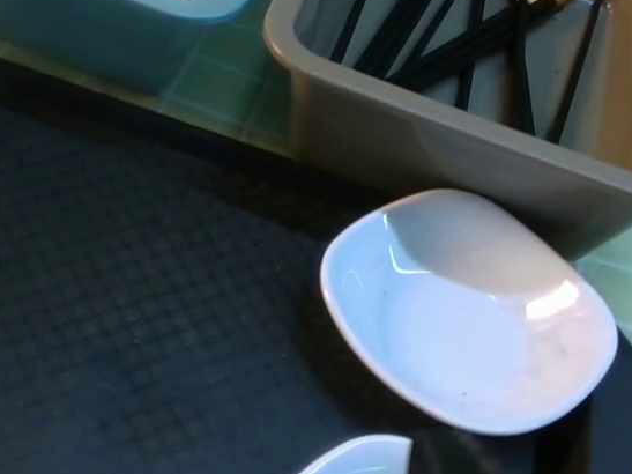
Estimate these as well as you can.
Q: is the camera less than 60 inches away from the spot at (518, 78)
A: Yes
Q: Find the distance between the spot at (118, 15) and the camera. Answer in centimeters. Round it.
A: 50 centimeters.
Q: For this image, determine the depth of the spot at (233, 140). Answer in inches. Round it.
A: Its depth is about 21 inches.
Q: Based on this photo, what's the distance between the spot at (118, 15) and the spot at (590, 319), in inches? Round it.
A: Approximately 10 inches.
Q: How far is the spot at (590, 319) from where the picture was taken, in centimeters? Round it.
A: Close to 49 centimeters.
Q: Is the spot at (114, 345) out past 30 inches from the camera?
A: No
